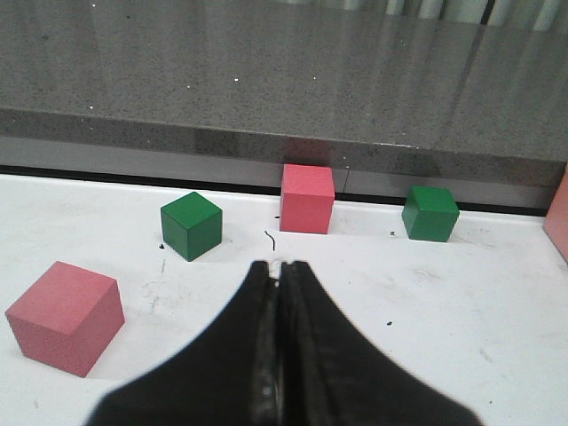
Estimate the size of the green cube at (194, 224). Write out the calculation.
Physical size ≈ 7.4 cm
Edge pixels: (164, 240), (221, 211)
Apparent size = sqrt((221 - 164)^2 + (240 - 211)^2) = 64 px
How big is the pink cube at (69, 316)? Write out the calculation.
Physical size ≈ 8.1 cm
Edge pixels: (29, 288), (108, 344)
Apparent size = sqrt((108 - 29)^2 + (344 - 288)^2) = 97 px
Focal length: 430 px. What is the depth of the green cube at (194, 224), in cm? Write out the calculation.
Distance from the camera = focal length * physical size / apparent size = 430 * 7.4 / 64 = 49.7 cm
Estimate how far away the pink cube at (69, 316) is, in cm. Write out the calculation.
Distance from the camera = focal length * physical size / apparent size = 430 * 8.1 / 97 = 35.9 cm
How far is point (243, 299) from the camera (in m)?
0.10
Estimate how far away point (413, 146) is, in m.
0.54
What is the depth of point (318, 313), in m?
0.09
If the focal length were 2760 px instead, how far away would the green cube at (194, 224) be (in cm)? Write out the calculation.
Distance from the camera = focal length * physical size / apparent size = 2760 * 7.4 / 64 = 319.1 cm
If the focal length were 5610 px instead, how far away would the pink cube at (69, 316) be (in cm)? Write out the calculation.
Distance from the camera = focal length * physical size / apparent size = 5610 * 8.1 / 97 = 468.5 cm
